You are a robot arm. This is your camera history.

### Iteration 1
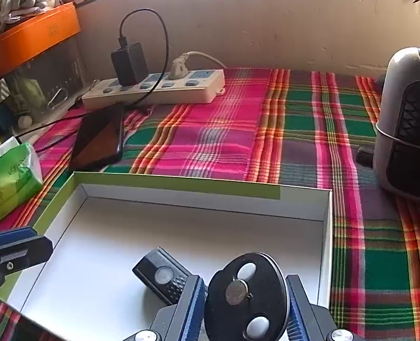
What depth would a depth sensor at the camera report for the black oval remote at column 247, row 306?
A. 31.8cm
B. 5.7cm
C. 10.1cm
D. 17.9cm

C

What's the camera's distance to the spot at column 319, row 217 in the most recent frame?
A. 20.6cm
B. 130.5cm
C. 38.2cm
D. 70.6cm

A


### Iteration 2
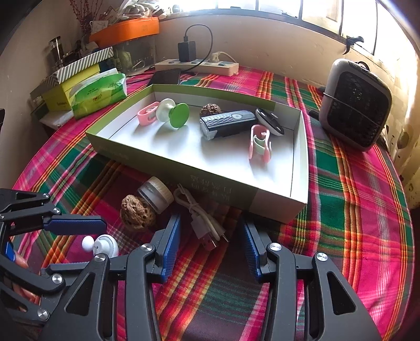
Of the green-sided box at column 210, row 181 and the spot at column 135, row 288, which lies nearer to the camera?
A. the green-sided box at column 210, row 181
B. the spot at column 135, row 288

B

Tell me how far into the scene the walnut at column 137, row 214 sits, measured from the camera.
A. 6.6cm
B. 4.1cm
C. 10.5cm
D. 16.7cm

C

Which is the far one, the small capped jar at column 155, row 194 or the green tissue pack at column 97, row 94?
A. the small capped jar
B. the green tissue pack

B


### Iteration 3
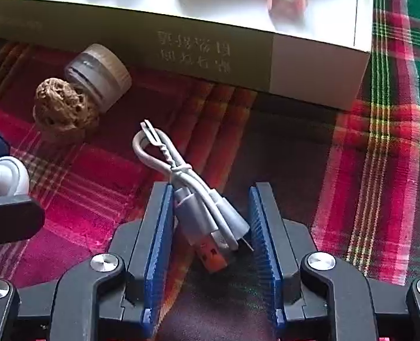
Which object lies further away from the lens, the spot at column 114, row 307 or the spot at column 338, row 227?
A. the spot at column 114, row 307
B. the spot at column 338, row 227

B

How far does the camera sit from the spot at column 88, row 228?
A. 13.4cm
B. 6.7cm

A


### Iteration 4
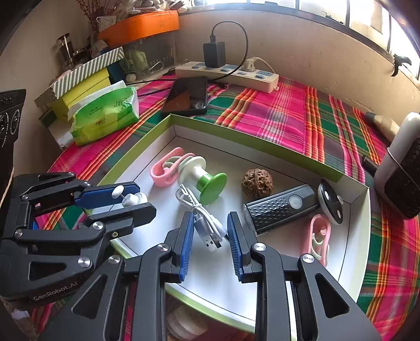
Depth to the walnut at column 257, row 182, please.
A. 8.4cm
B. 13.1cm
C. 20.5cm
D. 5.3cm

B

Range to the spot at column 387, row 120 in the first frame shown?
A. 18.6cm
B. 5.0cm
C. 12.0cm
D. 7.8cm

A


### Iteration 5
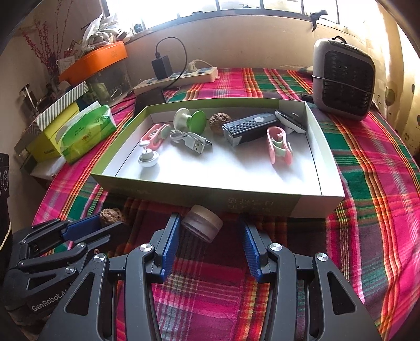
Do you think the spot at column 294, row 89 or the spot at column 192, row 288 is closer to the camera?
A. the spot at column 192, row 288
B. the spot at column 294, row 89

A


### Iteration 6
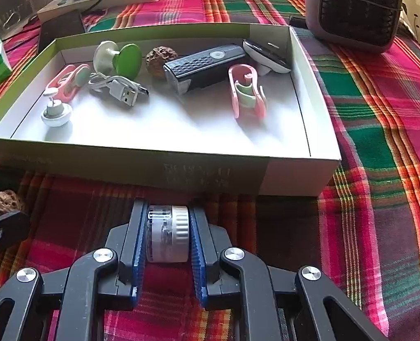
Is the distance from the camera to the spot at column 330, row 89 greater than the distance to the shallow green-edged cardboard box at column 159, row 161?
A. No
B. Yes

B

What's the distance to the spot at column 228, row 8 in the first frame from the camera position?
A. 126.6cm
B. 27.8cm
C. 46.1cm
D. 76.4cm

C

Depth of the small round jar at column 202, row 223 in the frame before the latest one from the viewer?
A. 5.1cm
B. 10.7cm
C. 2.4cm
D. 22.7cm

B

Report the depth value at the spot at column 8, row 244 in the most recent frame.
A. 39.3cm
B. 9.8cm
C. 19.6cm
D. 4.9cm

B

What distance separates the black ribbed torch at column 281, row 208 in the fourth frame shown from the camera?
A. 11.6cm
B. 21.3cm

A

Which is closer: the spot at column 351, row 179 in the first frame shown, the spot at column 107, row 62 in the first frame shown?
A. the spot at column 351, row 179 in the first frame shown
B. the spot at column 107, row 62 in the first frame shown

A

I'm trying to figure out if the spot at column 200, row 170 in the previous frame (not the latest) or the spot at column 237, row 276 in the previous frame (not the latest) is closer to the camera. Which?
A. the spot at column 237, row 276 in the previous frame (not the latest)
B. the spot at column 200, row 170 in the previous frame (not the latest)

A

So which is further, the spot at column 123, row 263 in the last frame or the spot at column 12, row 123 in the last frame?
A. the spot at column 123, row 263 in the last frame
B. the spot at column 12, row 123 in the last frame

B

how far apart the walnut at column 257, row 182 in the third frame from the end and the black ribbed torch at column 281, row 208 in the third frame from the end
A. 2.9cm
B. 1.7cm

A

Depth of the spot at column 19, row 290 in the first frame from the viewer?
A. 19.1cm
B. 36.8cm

A

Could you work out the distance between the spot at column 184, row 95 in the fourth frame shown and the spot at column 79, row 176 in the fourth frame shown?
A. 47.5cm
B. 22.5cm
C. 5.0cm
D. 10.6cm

B

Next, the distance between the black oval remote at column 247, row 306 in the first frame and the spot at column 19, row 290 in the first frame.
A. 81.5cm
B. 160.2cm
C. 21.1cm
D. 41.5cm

C

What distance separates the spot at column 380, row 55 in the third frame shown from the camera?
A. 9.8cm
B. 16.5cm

B

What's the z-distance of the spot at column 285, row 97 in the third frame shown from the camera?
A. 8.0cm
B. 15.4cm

B

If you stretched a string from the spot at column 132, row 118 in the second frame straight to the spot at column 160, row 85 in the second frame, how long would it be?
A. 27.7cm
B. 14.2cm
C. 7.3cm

C

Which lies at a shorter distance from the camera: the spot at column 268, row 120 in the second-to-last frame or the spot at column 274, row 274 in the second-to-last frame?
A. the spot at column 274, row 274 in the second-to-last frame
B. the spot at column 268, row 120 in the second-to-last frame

A

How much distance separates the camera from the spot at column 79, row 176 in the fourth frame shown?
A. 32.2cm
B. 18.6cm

B

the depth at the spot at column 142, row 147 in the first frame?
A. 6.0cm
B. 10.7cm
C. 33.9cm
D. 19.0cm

C

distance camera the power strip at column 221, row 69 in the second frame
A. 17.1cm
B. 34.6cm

B

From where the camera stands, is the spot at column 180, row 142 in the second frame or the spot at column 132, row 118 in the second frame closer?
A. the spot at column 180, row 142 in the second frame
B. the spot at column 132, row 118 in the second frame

A

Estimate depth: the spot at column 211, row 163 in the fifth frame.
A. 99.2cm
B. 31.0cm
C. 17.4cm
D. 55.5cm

C

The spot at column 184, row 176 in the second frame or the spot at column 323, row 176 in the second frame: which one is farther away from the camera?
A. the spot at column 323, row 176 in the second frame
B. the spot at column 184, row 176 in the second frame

A

